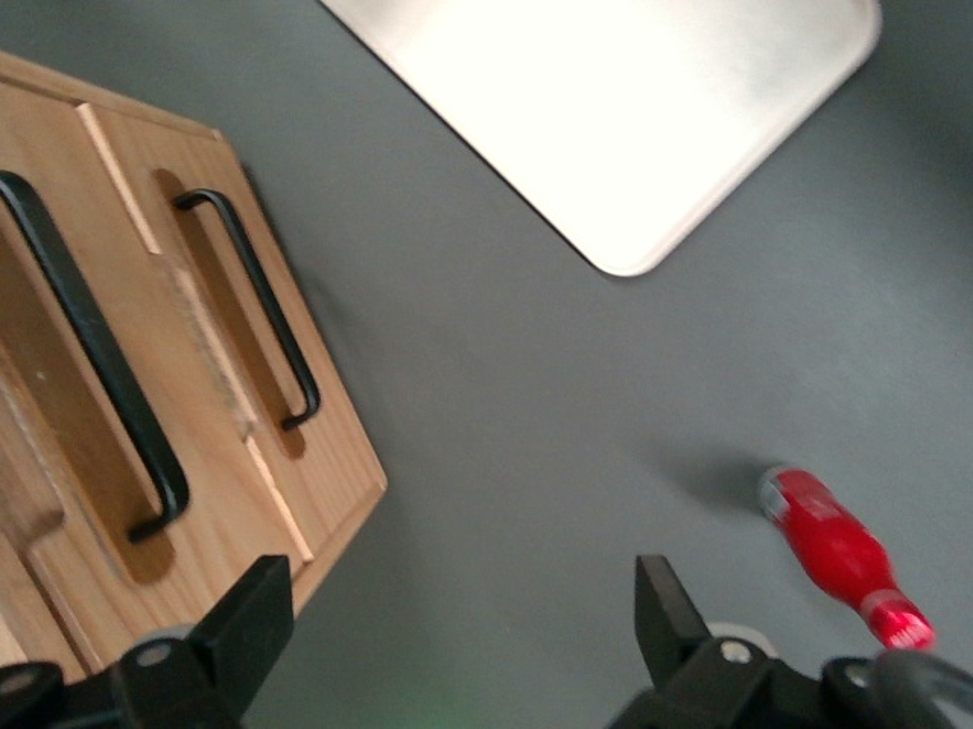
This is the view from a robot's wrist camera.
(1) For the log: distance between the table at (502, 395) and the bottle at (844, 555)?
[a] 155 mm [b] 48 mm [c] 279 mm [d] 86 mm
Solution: [c]
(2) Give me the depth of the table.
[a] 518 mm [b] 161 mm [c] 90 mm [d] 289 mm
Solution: [a]
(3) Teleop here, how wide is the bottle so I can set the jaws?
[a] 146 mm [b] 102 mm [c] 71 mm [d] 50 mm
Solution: [d]
